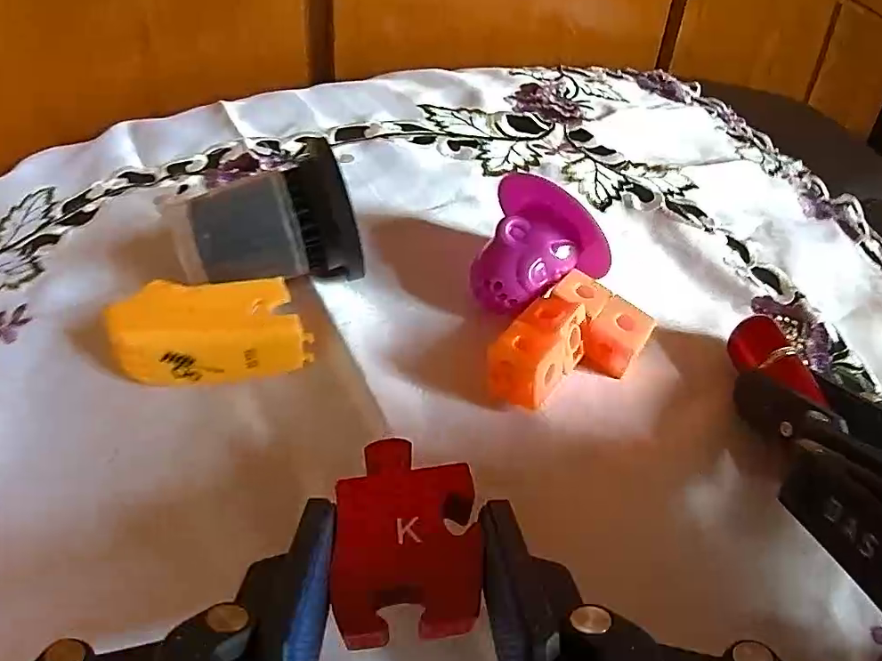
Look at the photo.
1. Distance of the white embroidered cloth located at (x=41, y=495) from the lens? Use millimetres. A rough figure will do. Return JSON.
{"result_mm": 146}
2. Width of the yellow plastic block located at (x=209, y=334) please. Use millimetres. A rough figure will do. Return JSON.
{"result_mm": 33}
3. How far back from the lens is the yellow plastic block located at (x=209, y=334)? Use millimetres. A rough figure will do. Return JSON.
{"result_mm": 167}
